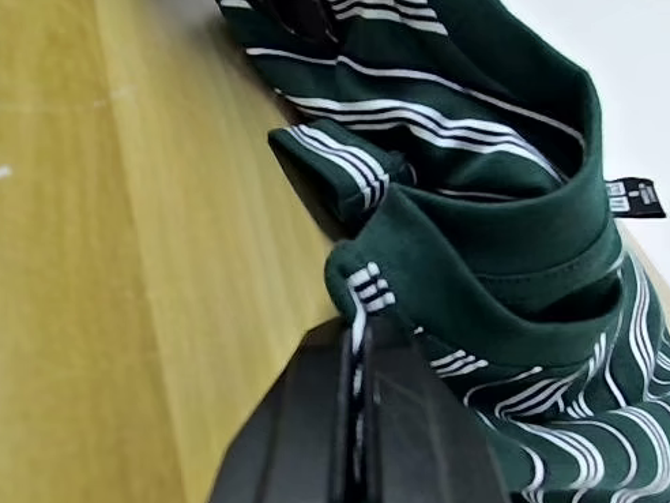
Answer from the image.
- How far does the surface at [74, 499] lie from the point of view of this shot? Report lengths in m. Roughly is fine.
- About 0.07 m.
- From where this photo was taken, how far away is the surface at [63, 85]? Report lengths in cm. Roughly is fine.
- About 12 cm.
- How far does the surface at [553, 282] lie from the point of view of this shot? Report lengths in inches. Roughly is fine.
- About 5 in.
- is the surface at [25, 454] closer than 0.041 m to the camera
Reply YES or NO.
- NO.
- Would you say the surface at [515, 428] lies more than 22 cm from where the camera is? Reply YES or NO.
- NO.
